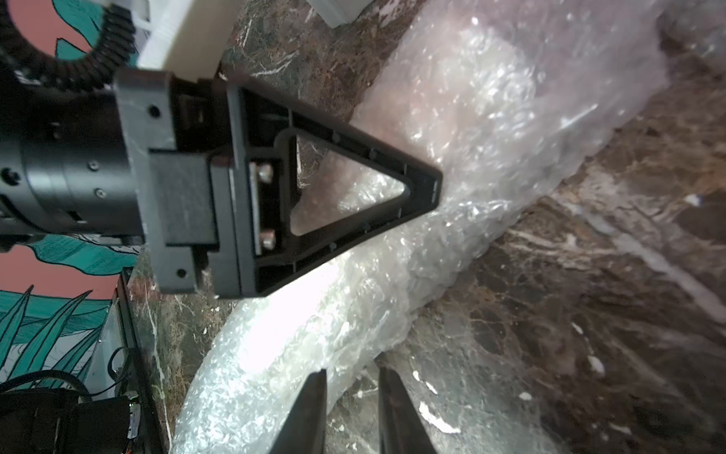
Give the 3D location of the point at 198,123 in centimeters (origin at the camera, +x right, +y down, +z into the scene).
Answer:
(-5.5, -3.2, 8.8)

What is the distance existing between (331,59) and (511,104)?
195mm

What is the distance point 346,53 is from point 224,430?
0.265 metres

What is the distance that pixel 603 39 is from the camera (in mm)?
94

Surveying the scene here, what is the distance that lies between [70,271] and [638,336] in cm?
70.6

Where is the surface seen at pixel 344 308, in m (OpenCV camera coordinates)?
(-0.009, 0.034, 0.123)

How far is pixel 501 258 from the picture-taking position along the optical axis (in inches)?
5.26

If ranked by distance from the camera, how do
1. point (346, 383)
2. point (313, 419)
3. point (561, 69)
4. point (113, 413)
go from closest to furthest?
point (313, 419)
point (561, 69)
point (346, 383)
point (113, 413)

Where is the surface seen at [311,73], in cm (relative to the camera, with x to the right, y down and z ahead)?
(-5.1, -13.7, 26.1)

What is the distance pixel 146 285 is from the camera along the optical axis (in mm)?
403

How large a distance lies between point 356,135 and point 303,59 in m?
0.232

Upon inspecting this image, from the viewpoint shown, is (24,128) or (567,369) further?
(567,369)

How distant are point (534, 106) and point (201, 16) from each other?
11.7cm

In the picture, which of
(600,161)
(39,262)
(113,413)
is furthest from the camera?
(39,262)

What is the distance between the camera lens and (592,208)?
0.118 metres

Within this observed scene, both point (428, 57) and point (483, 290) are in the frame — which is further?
point (483, 290)

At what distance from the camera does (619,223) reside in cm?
11.2

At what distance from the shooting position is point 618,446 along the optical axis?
0.100m

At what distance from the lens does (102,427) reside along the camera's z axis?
0.966 feet

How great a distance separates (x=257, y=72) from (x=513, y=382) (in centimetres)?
37.2

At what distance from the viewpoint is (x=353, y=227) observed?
0.342ft

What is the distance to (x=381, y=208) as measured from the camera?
108 millimetres

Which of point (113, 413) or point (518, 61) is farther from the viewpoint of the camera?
point (113, 413)
